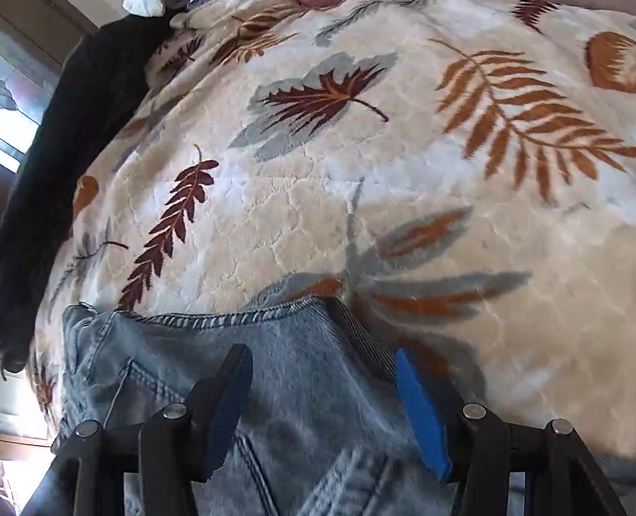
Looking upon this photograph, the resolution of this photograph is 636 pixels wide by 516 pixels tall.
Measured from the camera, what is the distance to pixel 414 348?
0.152 meters

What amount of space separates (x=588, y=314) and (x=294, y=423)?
159 mm

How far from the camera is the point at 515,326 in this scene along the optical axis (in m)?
0.134

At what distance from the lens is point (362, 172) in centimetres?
20.3

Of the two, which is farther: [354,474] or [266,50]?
[266,50]

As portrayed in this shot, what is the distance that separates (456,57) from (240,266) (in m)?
0.241

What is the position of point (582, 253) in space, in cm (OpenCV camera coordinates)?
(13.3, -0.3, 11.8)

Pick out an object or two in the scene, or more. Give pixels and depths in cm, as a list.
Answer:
- folded grey-blue denim pants (316, 444): 13.8 cm

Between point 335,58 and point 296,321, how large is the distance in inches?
10.14

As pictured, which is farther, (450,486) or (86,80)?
(86,80)

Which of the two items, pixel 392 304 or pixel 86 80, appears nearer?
pixel 392 304

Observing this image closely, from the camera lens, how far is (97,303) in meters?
0.273

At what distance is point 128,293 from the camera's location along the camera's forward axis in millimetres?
261

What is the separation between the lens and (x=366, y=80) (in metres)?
0.239

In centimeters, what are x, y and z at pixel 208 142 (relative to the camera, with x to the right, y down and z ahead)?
(-11.2, -11.9, 29.6)

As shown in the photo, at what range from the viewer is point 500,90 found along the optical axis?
17.7cm

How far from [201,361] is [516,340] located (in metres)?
0.175

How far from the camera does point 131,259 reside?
276 mm
